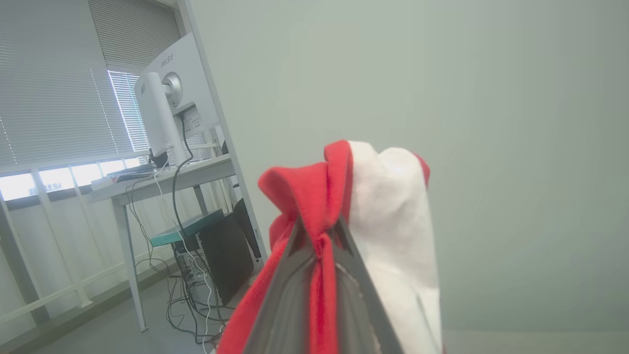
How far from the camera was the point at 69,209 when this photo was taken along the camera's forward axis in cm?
200.4

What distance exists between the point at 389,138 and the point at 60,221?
246.0 cm

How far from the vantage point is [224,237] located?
1701 mm

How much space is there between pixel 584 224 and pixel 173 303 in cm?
210.1

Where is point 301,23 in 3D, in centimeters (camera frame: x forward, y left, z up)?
(67.1, 3.2, 37.2)

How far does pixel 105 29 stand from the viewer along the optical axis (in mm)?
2447

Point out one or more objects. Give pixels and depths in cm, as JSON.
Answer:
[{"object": "white monitor", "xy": [174, 90], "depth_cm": 108.3}]

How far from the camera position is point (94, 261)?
2090mm

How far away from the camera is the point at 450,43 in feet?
1.791

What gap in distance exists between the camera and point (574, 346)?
297 millimetres

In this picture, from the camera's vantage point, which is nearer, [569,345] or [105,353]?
[569,345]

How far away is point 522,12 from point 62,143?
2.798m

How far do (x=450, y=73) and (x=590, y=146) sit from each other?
0.298 m

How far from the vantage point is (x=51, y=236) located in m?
1.884

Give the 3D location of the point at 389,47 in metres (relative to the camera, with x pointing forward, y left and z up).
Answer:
(0.597, -0.165, 0.285)

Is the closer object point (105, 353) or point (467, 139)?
point (467, 139)

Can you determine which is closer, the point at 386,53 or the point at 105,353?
the point at 386,53

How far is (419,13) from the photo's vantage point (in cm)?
56.1
